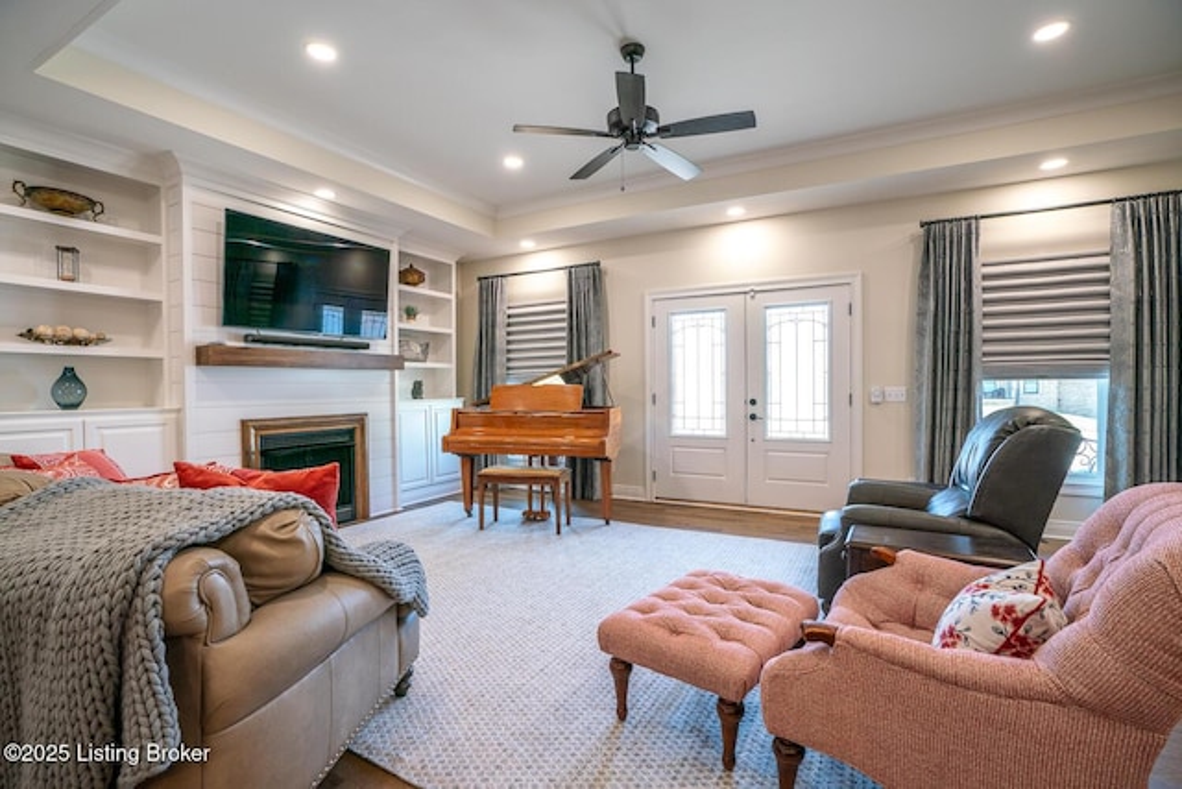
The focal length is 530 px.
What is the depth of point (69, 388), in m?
3.402
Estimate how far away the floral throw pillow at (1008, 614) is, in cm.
125.1
